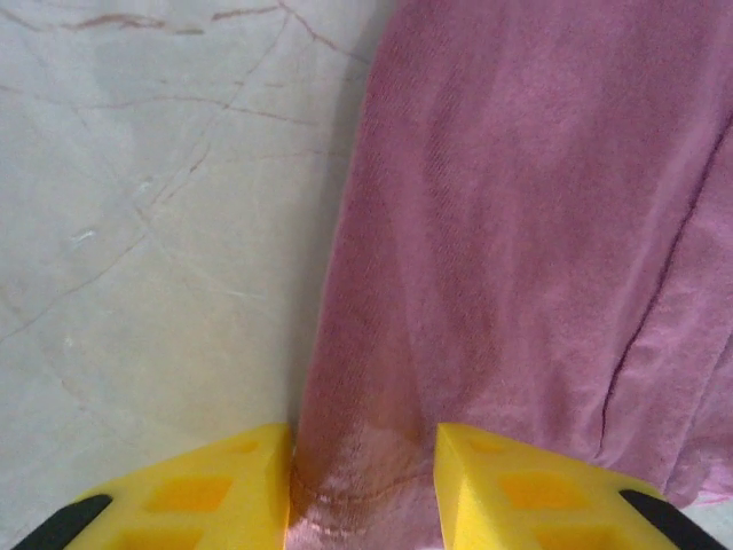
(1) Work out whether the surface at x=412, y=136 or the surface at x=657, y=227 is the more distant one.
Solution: surface at x=657, y=227
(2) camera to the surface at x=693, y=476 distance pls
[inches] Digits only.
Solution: 5.0
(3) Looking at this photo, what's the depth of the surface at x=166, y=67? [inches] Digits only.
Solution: 2.5
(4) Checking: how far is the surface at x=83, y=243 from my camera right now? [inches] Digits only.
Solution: 2.7
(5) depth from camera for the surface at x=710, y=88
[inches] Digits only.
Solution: 3.5
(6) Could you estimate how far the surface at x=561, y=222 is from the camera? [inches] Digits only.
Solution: 3.5
